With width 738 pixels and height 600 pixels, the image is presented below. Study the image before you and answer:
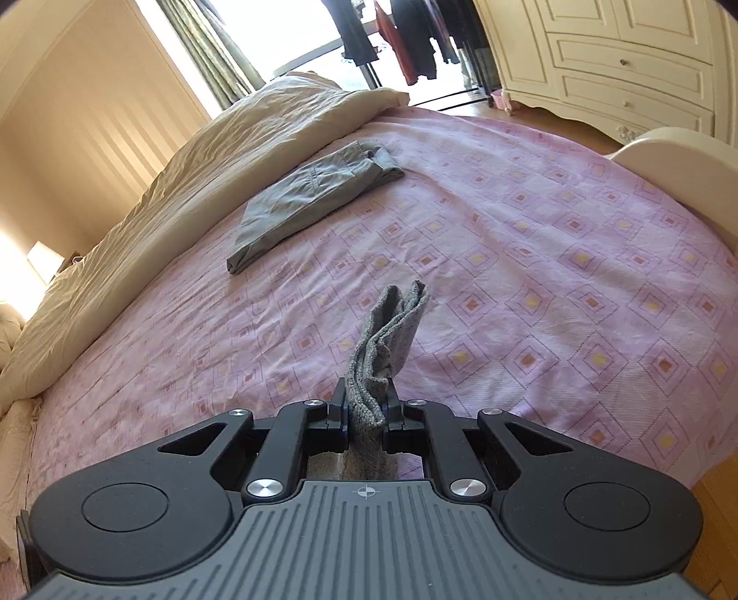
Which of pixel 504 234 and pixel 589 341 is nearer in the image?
pixel 589 341

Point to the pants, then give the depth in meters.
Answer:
(387, 336), 0.139 meters

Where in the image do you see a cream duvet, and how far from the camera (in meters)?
(184, 175), 1.064 meters

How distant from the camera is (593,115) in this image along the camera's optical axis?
3.663ft

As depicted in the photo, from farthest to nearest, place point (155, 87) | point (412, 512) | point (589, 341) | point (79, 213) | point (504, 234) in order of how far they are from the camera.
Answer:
point (79, 213)
point (155, 87)
point (504, 234)
point (589, 341)
point (412, 512)

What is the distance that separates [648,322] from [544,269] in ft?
0.349

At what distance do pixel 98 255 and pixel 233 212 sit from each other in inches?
33.54

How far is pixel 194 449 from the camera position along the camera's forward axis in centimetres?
7.4

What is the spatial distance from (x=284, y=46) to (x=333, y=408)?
9.418ft

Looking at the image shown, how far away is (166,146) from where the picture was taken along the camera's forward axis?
5.693ft

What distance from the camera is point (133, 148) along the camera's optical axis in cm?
166.9

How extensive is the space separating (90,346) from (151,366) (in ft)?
1.653

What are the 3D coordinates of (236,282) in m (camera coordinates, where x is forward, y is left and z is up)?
(0.525, 0.207, 0.044)

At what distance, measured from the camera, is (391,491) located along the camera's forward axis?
57 mm

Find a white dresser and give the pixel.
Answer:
[622, 60]

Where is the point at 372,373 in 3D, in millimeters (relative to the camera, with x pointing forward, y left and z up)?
(133, -3, -25)

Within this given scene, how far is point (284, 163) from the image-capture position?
754 millimetres

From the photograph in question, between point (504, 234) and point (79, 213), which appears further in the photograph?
point (79, 213)

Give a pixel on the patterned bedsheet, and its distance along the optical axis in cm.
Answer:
[553, 276], 26.6 cm

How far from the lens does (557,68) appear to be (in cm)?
111.5

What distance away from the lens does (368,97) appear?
75.5cm
